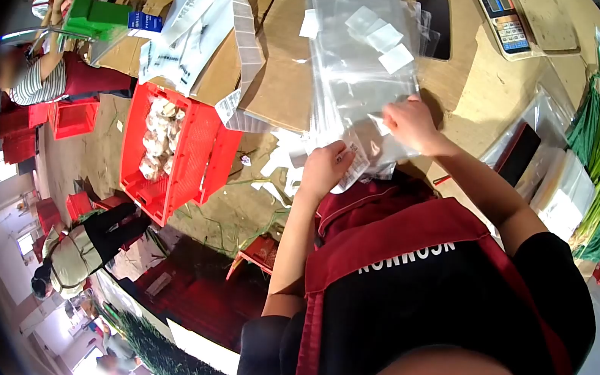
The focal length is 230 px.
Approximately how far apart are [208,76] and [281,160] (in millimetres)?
927

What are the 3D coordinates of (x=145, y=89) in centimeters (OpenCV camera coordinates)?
(-77.2, -45.0, 88.0)

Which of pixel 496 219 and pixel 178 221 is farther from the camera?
pixel 178 221

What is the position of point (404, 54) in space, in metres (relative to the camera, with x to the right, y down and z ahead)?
(0.193, -0.255, 0.359)

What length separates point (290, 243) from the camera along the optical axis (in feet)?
1.272

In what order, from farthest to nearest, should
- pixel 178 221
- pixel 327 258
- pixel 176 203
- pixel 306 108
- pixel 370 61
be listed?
1. pixel 178 221
2. pixel 176 203
3. pixel 306 108
4. pixel 370 61
5. pixel 327 258

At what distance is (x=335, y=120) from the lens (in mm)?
472

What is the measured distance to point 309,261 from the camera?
0.317 metres

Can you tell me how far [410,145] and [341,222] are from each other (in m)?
0.200

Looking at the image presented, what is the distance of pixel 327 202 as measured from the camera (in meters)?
0.517

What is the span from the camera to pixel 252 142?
4.899ft

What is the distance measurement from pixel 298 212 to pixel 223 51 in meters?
0.428

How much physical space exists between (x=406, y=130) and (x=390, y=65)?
5.24 inches

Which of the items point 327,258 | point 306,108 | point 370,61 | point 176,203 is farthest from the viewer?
point 176,203

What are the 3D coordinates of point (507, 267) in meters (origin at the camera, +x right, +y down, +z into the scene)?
(0.192, 0.081, 0.145)

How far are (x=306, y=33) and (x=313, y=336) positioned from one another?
0.530 metres

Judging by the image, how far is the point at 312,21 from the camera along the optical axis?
0.409 m

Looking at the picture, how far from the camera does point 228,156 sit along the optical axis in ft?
4.742

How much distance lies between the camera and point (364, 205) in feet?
1.473

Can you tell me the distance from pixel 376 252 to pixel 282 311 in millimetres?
186

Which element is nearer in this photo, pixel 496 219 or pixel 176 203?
pixel 496 219

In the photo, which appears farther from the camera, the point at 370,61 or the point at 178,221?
the point at 178,221

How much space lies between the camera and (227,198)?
66.10 inches
